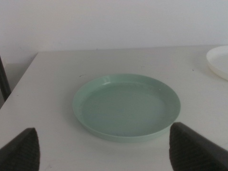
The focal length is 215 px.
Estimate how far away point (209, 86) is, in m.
0.44
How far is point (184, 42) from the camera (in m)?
0.62
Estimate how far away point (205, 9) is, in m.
0.57
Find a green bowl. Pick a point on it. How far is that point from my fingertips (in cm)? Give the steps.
Where the fingertips would meet: at (106, 141), depth ≈ 11.9 cm
Green bowl: at (127, 106), depth ≈ 40.0 cm
Forward = object depth - fingertip depth = 40.0 - 11.9 = 28.1 cm
Right of the fingertips ≈ 4.8 cm
Down from the fingertips ≈ 0.8 cm
Straight-line distance = √(forward² + right² + down²) = √(28.1² + 4.8² + 0.8²) = 28.5 cm
